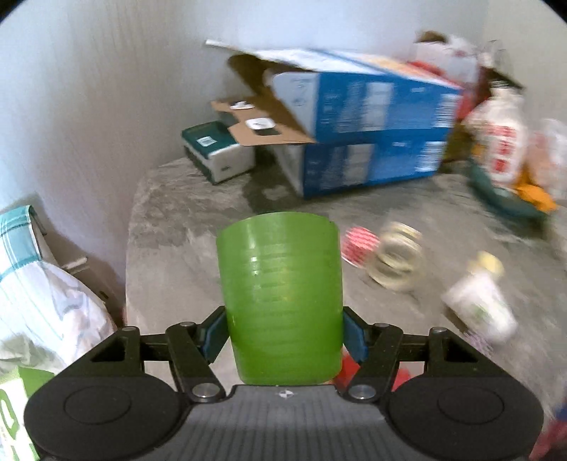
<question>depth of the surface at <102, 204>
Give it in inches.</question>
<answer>20.2 inches</answer>
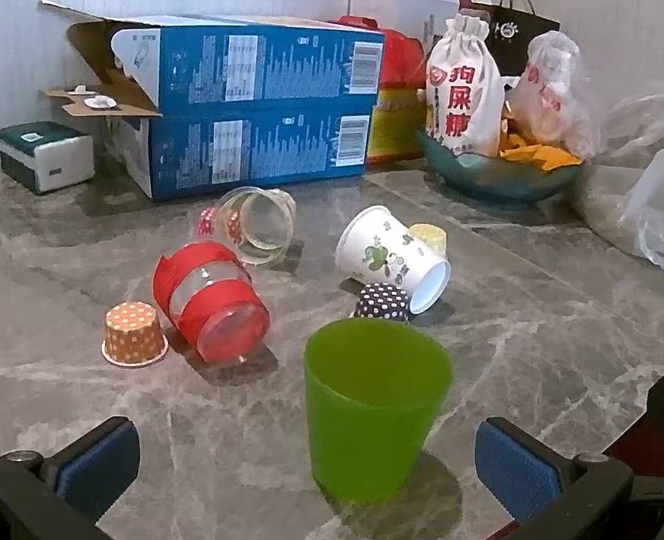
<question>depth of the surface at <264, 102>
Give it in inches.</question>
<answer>25.9 inches</answer>
